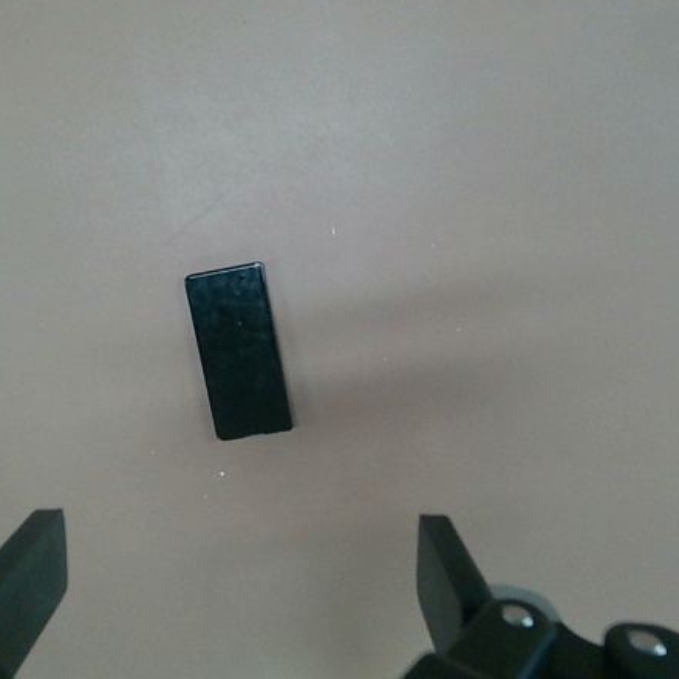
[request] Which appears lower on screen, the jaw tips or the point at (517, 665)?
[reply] the point at (517, 665)
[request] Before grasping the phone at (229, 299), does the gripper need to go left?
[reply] yes
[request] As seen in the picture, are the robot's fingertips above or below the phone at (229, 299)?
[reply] below
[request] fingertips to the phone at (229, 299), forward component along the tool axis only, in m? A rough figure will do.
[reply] 0.39 meters
